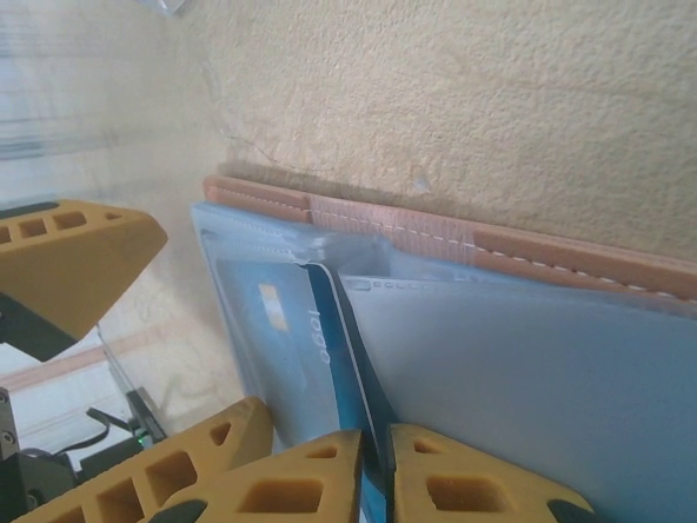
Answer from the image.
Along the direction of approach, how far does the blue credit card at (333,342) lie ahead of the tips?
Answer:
1 cm
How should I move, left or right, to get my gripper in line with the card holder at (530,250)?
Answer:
right
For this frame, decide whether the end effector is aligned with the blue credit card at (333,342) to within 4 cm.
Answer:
yes
